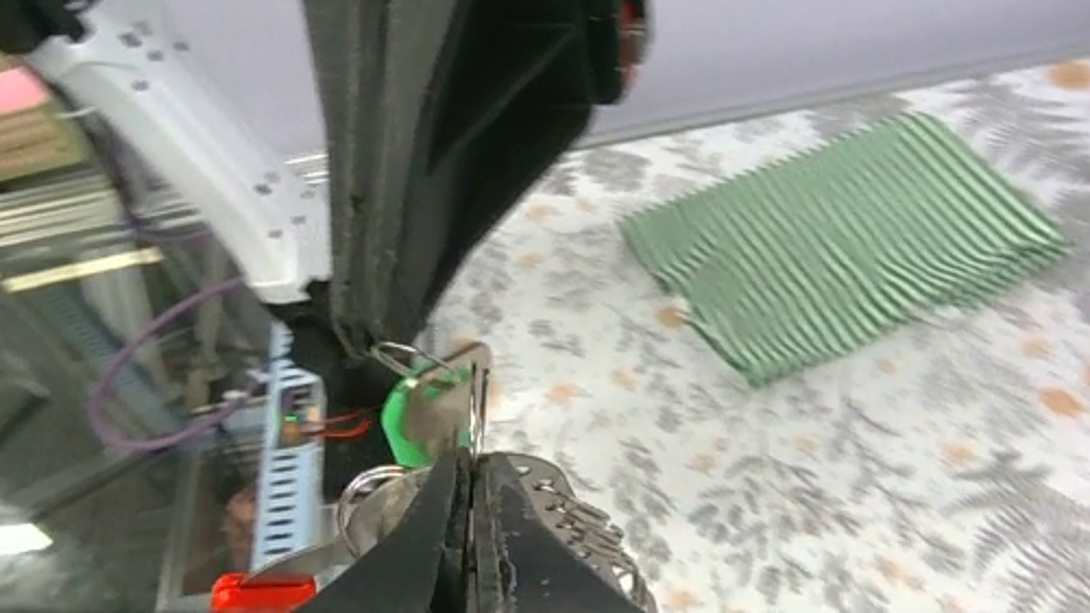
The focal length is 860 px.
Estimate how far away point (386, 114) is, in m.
0.156
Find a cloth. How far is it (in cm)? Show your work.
Pixel: (801, 258)
Edges: (690, 303), (1009, 184)
Apparent size = √((1009 − 690)² + (303 − 184)²) = 340 px
True size ≈ 26.6 cm
Distance from the camera = focal length × true size ÷ apparent size = 860 × 26.6 ÷ 340 = 67.3 cm
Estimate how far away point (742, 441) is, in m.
0.586
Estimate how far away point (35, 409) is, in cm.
72.3
